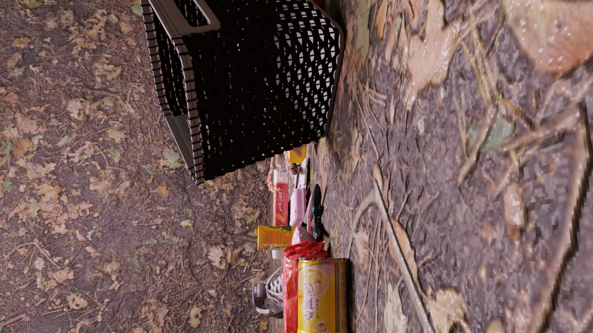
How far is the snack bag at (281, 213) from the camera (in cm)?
107.3
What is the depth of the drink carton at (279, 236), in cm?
92.8
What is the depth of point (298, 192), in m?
1.032
